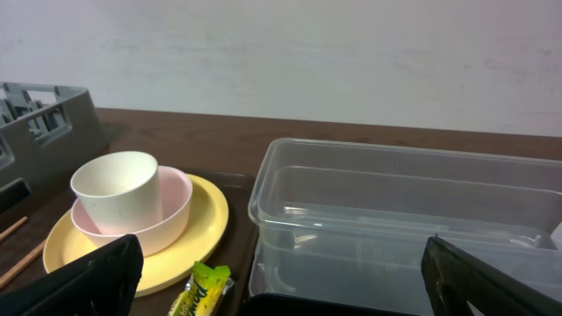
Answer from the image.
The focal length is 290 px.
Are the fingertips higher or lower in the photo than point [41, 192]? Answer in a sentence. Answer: The fingertips are lower in the photo.
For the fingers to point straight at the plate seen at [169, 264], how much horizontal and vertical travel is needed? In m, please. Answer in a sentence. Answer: Go 0.110 m left and 0.144 m down.
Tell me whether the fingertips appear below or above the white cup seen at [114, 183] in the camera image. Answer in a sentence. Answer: The fingertips appear below the white cup seen at [114, 183] in the camera image.
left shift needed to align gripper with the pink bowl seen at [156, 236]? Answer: Yes.
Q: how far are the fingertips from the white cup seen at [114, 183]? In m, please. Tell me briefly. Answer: 0.258 m, roughly.
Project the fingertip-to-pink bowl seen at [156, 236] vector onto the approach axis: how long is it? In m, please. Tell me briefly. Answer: Around 0.149 m forward.
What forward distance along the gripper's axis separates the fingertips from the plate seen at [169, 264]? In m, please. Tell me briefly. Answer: 0.141 m ahead.
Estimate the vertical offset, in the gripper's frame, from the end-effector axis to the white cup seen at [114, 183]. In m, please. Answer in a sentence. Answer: Go 0.075 m down.
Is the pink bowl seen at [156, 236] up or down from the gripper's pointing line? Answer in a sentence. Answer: Go down.
